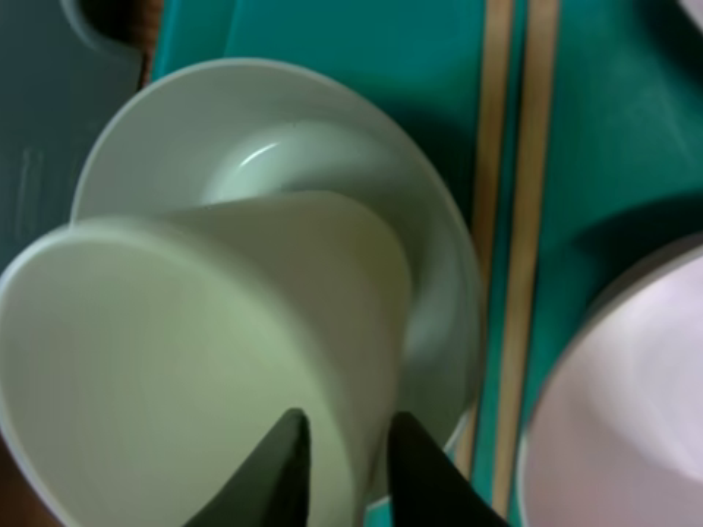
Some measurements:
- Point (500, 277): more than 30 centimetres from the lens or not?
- No
